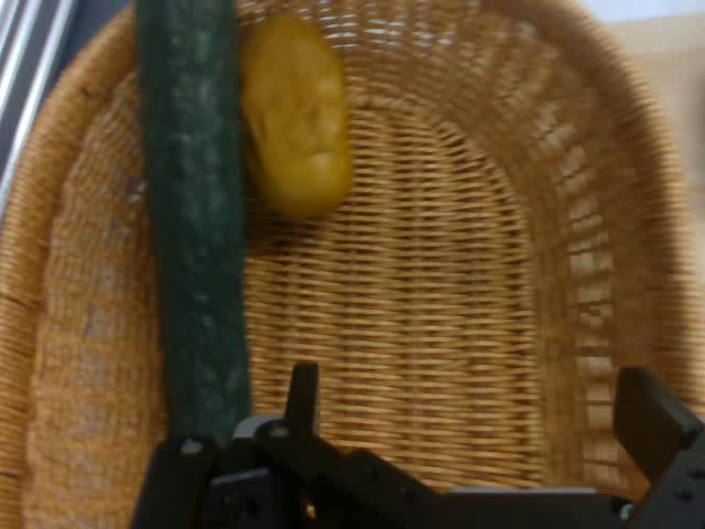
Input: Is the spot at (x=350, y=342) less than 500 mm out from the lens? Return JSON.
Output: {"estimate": true}
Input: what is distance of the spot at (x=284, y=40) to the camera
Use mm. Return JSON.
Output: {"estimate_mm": 281}
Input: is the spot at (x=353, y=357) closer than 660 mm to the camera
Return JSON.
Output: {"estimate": true}
